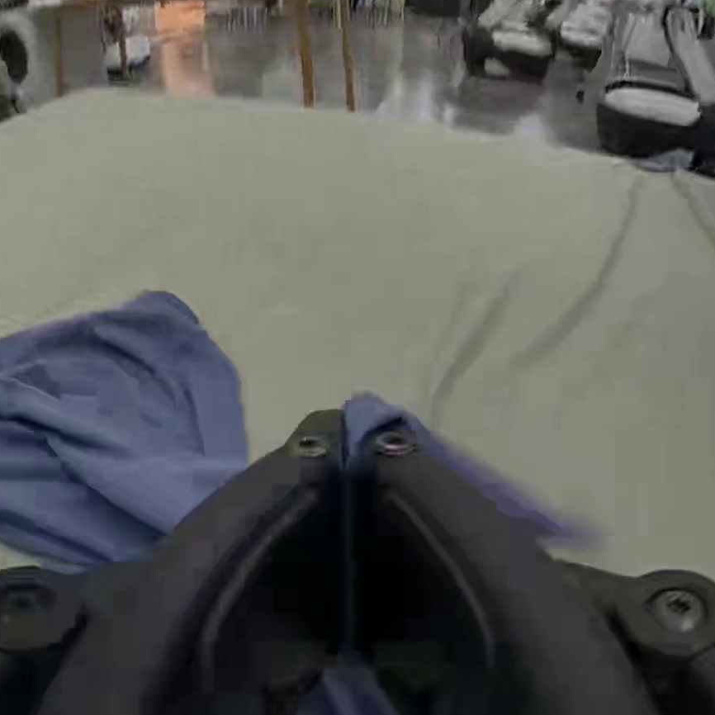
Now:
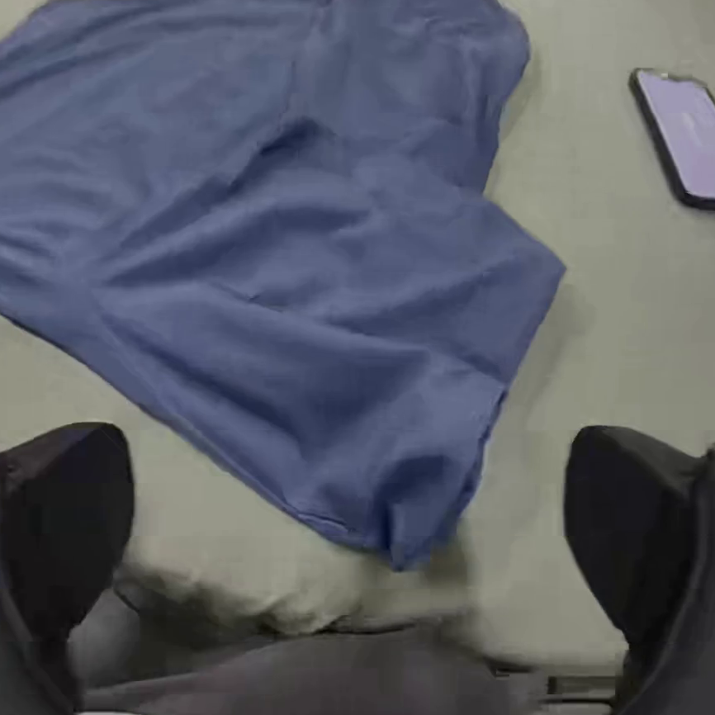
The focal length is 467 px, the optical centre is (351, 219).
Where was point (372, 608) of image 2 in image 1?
out of view
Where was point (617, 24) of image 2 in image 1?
out of view
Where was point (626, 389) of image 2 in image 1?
out of view
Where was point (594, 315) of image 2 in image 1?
out of view
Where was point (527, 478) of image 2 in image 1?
out of view
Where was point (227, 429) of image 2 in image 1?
out of view
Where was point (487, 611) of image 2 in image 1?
out of view
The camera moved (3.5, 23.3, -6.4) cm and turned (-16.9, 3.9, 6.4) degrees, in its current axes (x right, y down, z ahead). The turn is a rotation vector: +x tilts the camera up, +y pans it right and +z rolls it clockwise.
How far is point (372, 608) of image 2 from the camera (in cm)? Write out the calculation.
Same point in image 1: out of view, so can't triangulate
Estimated depth ≈ 12.1 cm
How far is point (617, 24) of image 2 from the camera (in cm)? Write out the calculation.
Same point in image 1: out of view, so can't triangulate
Estimated depth ≈ 42.9 cm
